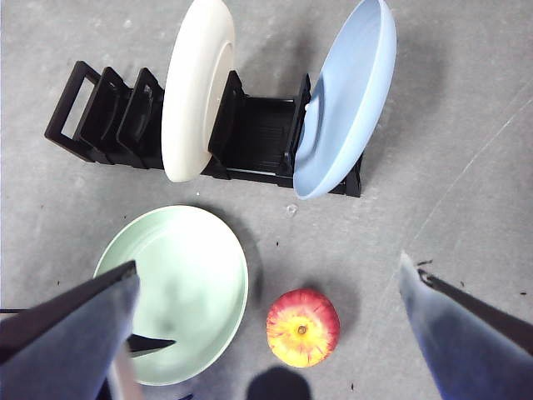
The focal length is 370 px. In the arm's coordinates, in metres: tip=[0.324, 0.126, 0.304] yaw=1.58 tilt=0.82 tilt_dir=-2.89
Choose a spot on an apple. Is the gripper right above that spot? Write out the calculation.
Apple: pixel (304, 327)
Going straight down, the gripper lands at: (333, 329)
Gap right in the picture ≈ -0.026 m
Gap up in the picture ≈ 0.000 m
Picture right, in the arm's axes = (cos(yaw), sin(yaw)) = (cos(1.58), sin(1.58)) = (-0.009, 1.000)
Picture up, in the arm's axes = (-sin(yaw), cos(yaw)) = (-1.000, -0.009)
Move = gap right · picture right + gap up · picture up = -0.026 · (-0.009, 1.000) + 0.000 · (-1.000, -0.009) = (0.000, -0.026) m
Goal = tip + move = (0.324, 0.126) + (0.000, -0.026) = (0.324, 0.100) m
Length of the move = √(0.000² + (-0.026)²) = 0.026 m
Lined up (within 0.02 m)? 0.026 ≥ 0.02, so no
